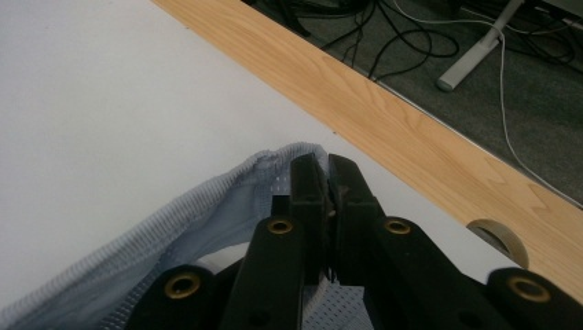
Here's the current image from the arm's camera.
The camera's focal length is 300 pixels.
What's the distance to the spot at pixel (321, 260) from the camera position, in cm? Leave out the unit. 8.0
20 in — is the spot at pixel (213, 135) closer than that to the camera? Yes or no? Yes
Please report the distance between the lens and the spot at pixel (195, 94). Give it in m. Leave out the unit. 0.272
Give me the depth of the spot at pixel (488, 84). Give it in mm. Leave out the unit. 1256
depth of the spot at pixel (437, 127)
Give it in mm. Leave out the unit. 295
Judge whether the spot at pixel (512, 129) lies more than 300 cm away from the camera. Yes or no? No
